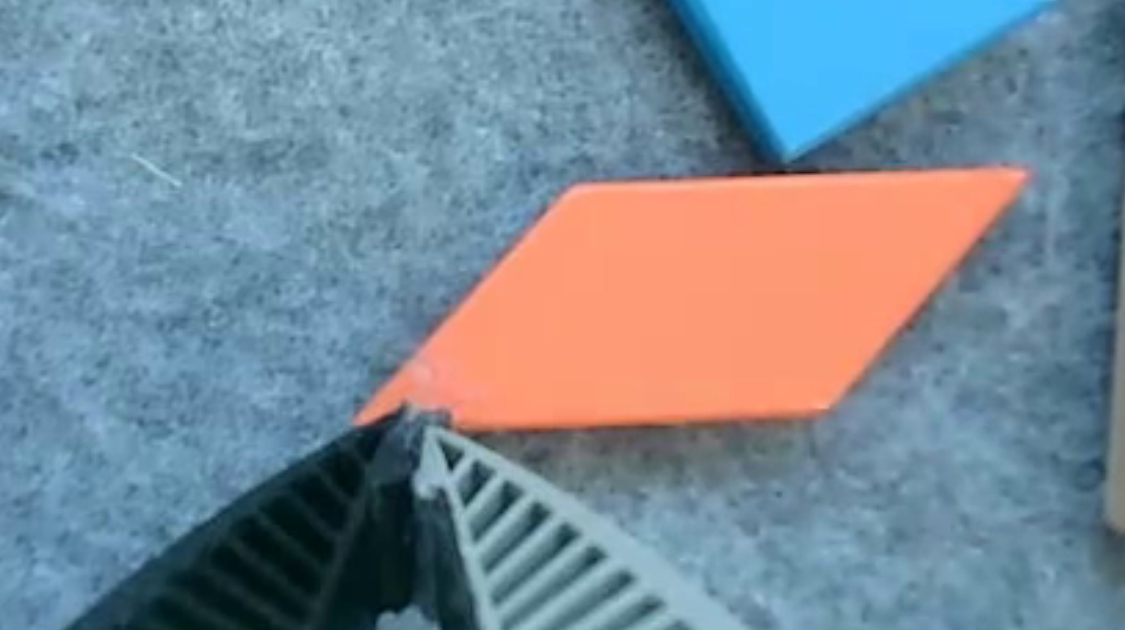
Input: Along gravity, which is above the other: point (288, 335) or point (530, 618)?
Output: point (530, 618)
